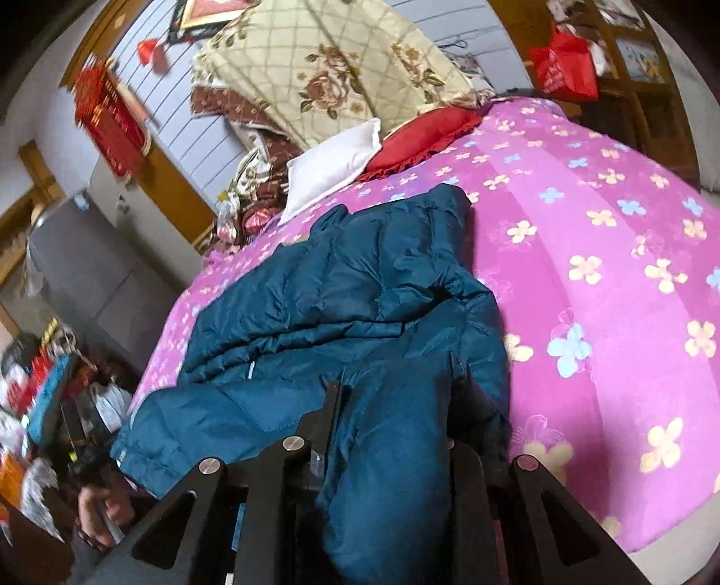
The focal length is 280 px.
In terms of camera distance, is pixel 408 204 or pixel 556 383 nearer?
pixel 556 383

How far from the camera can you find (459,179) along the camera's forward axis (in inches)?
16.84

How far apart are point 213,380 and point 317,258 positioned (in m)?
0.243

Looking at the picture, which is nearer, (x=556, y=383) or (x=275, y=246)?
(x=556, y=383)

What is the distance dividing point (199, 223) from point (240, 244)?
0.565 metres

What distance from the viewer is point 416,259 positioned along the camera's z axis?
9.50 inches

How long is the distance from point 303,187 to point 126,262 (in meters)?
1.237

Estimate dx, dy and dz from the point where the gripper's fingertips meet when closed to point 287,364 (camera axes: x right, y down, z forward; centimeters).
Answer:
(-7.9, 1.2, 15.4)

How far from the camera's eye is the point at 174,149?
3.426 ft

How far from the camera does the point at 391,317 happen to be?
0.240 meters

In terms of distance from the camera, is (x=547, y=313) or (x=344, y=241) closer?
(x=547, y=313)

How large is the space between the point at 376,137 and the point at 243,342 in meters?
0.850

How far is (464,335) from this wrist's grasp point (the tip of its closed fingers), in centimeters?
9.5

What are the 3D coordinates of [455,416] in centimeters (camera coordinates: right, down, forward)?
(4.1, 4.3, 11.2)

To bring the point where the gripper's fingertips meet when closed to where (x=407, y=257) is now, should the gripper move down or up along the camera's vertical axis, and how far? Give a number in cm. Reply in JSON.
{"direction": "up", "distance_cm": 9.3}

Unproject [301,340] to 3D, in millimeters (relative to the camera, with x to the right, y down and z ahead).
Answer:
(-63, 22, 286)

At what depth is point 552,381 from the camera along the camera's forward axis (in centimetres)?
15.3

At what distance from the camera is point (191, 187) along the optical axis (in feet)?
4.006

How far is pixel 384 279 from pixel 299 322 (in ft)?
0.320

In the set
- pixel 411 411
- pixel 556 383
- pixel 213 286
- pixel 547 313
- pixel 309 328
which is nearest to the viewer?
pixel 411 411

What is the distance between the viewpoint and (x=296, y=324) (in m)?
0.285

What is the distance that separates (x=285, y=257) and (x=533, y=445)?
1.140 feet

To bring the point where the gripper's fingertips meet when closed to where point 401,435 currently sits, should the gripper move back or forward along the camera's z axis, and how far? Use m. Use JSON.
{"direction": "back", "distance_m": 0.056}

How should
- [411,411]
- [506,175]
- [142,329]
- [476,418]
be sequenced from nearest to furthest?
[411,411] < [476,418] < [506,175] < [142,329]

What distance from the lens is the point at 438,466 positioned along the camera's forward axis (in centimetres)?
6.4

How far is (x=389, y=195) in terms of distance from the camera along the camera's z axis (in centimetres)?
53.9

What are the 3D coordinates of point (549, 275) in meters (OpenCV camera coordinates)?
(0.169, -0.039, 0.206)
